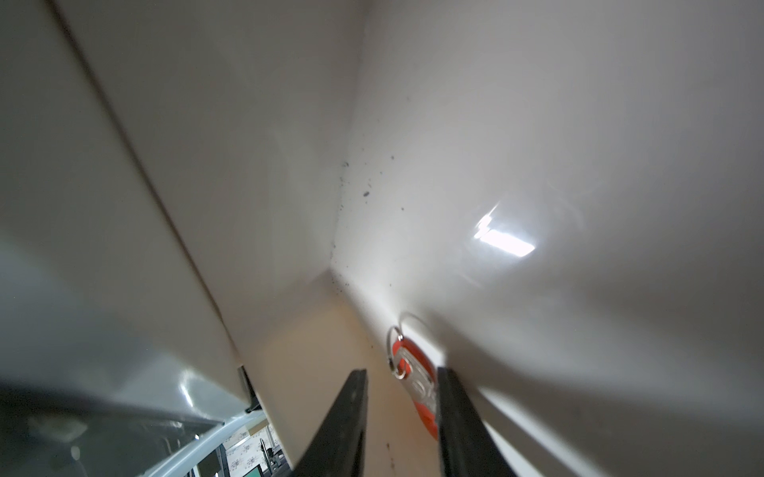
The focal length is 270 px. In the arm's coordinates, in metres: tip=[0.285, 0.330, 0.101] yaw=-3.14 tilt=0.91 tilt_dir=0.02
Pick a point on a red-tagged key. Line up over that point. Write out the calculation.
Red-tagged key: at (418, 383)
Spot straight below the gripper: (425, 362)
Error right in the picture ≈ -0.003 m
Error up in the picture ≈ -0.016 m
Picture right, in the arm's axes = (cos(yaw), sin(yaw)) = (cos(-3.14), sin(-3.14)) = (-1.000, -0.002)
Picture up, in the arm's axes = (-sin(yaw), cos(yaw)) = (0.002, -1.000)
Move = error right * picture right + error up * picture up = -0.003 * (-1.000, -0.002) + (-0.016) * (0.002, -1.000) = (0.003, 0.016) m
New position = tip + move = (0.285, 0.330) + (0.003, 0.016) = (0.288, 0.346) m
Length of the move = sqrt(0.003^2 + 0.016^2) = 0.016 m
Lined up before the move (within 0.02 m)? 0.016 < 0.02, so yes
